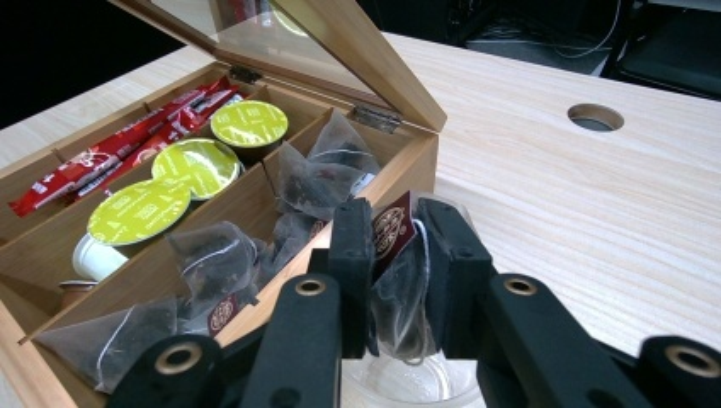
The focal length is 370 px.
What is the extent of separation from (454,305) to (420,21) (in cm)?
179.7

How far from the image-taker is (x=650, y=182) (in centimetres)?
29.7

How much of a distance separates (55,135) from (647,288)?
22.25 inches

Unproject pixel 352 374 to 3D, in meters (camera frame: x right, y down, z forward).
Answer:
(-0.004, 0.096, 0.206)

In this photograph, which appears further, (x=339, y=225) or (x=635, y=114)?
(x=635, y=114)

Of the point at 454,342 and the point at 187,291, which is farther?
the point at 187,291

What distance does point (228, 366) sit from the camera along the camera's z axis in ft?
0.21

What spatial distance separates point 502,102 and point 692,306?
0.25 m

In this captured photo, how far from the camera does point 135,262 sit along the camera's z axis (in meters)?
0.18

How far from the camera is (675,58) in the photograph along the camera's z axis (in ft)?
2.78

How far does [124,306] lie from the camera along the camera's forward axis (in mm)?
185

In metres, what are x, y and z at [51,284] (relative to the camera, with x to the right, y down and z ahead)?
(-0.184, 0.049, 0.219)

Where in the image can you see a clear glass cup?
(408, 383)

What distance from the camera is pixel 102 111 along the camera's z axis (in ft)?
1.43

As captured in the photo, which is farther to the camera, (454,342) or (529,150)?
(529,150)

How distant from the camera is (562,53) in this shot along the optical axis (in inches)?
71.17

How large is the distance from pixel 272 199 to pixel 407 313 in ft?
0.57

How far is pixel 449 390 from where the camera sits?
196 millimetres
